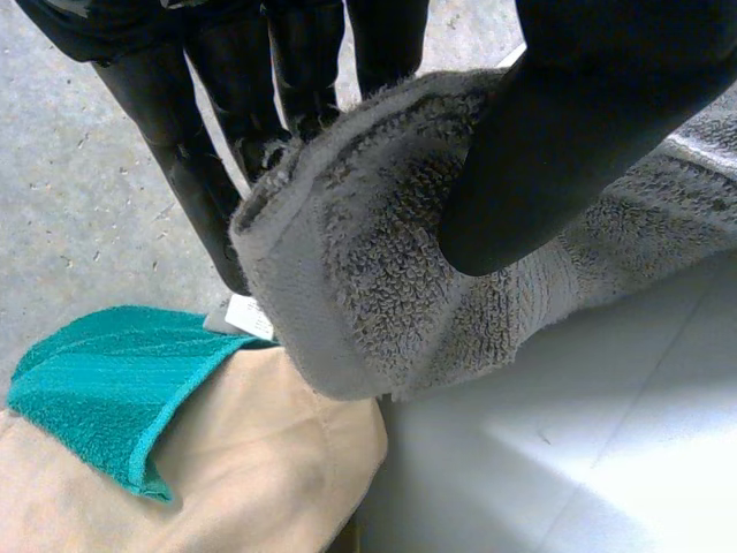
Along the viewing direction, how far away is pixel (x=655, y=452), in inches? 6.2 inches
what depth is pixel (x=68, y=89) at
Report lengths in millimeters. 518 millimeters
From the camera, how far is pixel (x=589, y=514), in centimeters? 15.4 centimeters
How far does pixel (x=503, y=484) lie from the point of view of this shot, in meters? 0.180 meters
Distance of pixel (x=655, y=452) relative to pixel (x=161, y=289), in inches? 22.6 inches
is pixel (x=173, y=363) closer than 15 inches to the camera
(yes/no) Yes
